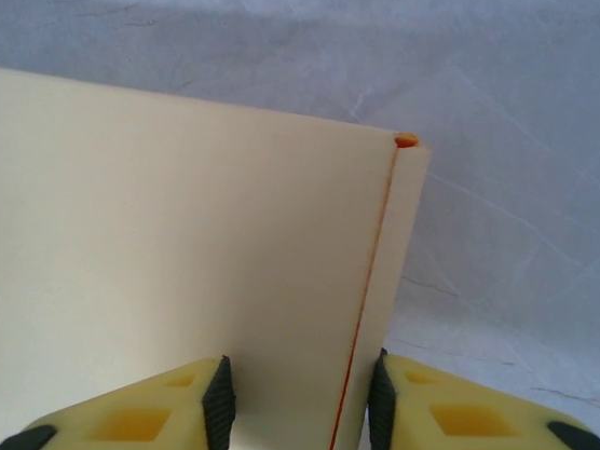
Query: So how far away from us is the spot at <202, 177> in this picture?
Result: 96 mm
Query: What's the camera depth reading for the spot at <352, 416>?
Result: 92 mm
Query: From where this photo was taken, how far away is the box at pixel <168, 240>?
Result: 99 mm
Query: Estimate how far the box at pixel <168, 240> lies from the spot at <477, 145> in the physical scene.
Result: 83 mm
